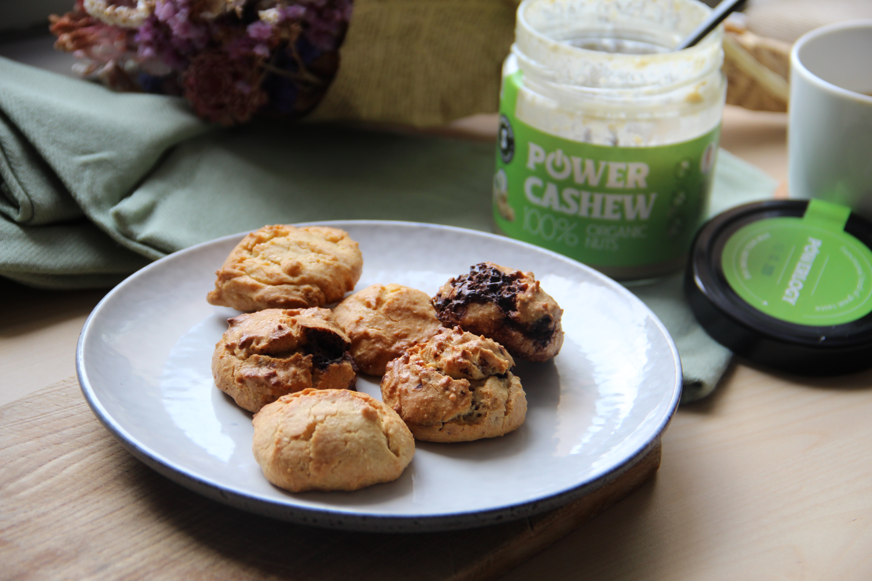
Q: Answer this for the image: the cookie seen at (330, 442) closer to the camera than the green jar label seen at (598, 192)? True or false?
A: True
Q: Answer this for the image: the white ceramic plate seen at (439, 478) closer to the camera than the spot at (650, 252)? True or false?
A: True
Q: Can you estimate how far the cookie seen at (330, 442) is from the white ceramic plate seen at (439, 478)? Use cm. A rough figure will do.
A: About 4 cm
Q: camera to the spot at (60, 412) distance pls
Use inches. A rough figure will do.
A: About 17 in
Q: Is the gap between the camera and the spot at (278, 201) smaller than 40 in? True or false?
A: True
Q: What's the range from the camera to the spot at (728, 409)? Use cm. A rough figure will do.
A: About 46 cm
